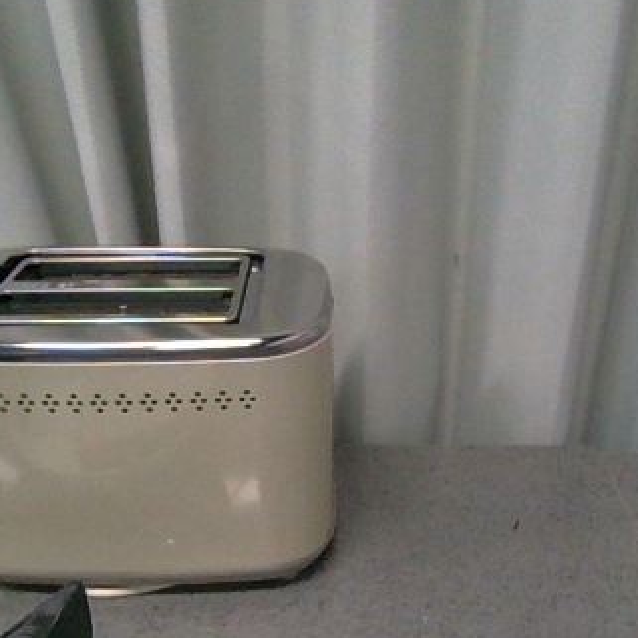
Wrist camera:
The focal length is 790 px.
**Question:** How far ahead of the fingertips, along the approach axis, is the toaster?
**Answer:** 302 millimeters.

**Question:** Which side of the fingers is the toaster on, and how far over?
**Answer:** Left 124 millimeters.

